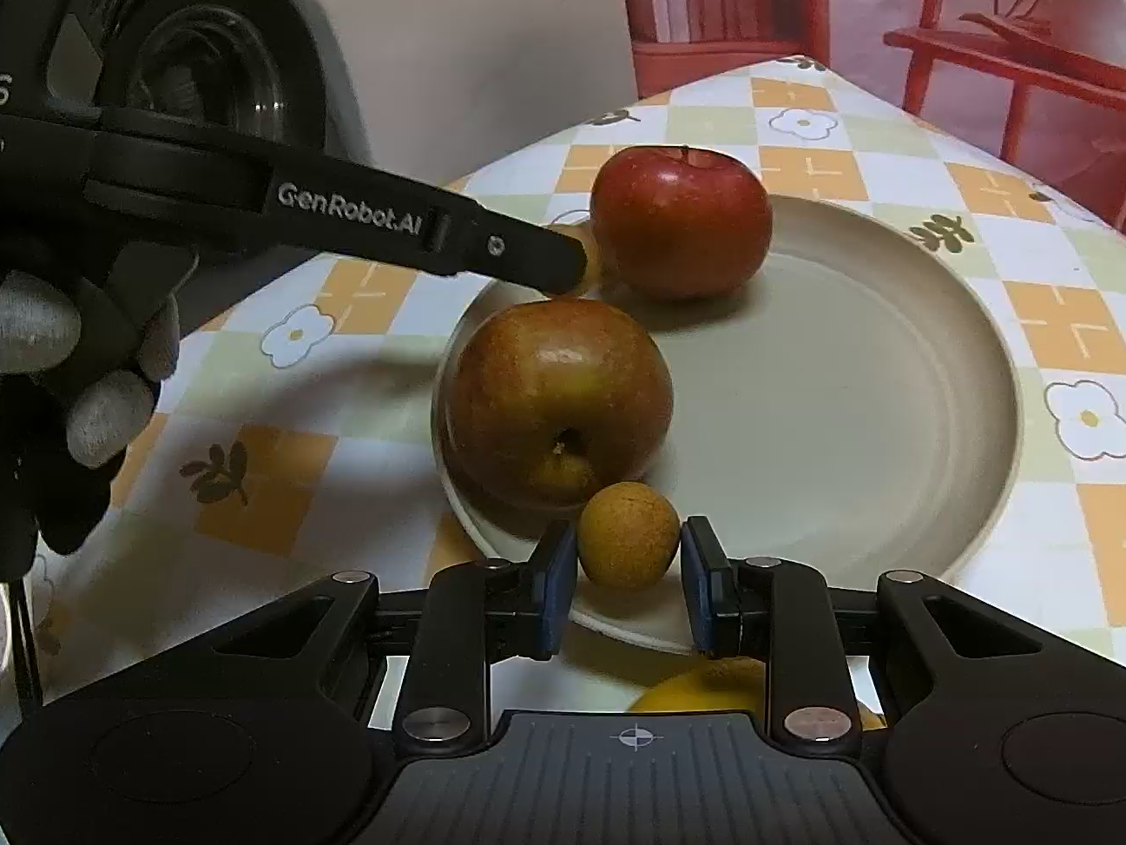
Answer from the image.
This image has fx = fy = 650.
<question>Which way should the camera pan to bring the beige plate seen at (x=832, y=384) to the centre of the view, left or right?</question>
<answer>right</answer>
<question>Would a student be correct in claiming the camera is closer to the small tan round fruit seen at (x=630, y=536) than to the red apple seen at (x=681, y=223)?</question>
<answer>yes</answer>
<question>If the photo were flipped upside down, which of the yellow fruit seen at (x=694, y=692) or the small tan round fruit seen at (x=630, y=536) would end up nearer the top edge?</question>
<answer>the yellow fruit</answer>
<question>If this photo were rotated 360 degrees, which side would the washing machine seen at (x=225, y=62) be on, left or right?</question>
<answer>left</answer>
